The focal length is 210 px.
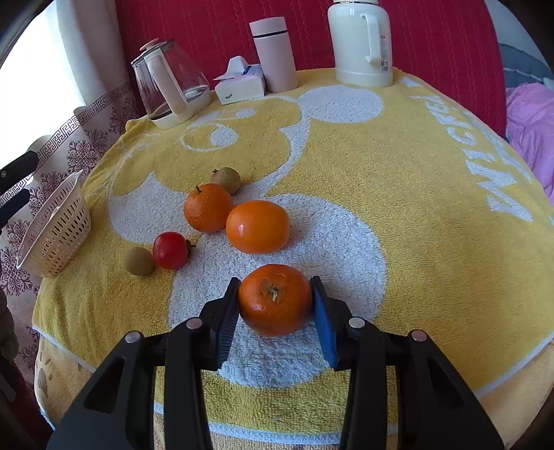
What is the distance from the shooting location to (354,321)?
7.6 centimetres

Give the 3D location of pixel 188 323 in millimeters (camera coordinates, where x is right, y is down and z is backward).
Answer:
(-35, 39, -75)

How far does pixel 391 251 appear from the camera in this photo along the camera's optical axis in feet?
0.41

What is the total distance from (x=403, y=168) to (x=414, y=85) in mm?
322

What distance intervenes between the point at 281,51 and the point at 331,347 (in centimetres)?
42.0

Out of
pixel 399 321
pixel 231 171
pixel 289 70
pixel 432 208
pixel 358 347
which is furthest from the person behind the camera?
pixel 289 70

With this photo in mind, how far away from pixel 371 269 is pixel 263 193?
0.11m

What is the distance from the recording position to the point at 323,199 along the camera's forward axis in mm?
165

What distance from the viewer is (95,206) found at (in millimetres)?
257

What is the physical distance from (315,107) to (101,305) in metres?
0.35

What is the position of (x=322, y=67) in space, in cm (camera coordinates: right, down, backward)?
(16.6, -56.9, -58.3)

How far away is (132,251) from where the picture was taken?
14.8 cm

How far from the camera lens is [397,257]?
0.400 ft

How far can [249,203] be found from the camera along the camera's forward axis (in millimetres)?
135

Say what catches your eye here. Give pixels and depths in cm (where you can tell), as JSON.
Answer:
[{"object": "white basket", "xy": [55, 228]}, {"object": "red tomato", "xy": [170, 250], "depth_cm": 14.3}, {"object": "yellow towel", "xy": [398, 180], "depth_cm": 16.0}]

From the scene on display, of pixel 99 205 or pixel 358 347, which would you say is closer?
pixel 358 347

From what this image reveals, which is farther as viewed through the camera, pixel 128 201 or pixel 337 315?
pixel 128 201

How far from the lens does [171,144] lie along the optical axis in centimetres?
28.9
